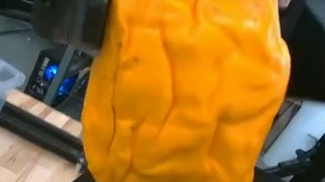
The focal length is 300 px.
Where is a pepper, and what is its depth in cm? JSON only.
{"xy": [183, 109], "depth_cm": 7.1}
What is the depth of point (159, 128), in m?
0.073
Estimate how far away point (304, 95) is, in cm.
11.2
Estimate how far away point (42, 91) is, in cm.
240.8
